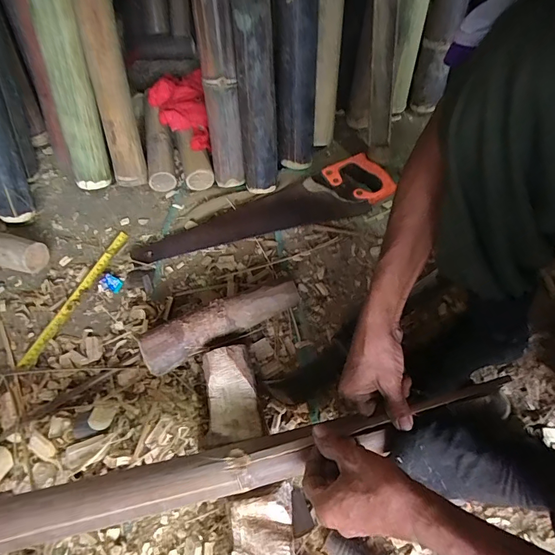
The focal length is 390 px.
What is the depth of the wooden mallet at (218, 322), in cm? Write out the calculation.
Edges: (143, 360), (295, 284)
Actual size ≈ 26.7 cm
Size in pixels = √((295 − 143)² + (360 − 284)²) = 170 px
Depth = focal length × actual size / size in pixels = 390 × 26.7 / 170 = 61.3 cm
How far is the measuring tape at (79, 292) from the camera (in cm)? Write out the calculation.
Edges: (124, 232), (22, 369)
Actual size ≈ 30.7 cm
Size in pixels = √((124 − 22)² + (369 − 232)²) = 171 px
Depth = focal length × actual size / size in pixels = 390 × 30.7 / 171 = 70.0 cm
